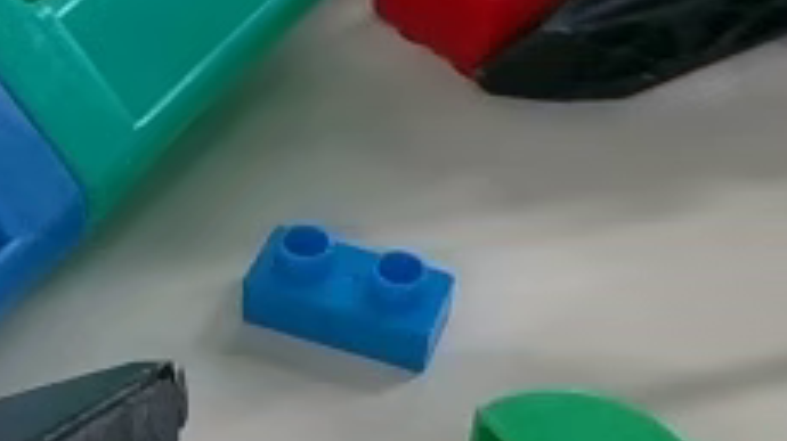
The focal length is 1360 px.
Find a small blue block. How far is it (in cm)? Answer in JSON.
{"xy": [364, 302], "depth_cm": 20.1}
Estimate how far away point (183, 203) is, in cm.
22.9
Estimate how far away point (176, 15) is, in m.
0.200
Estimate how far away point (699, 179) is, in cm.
25.1
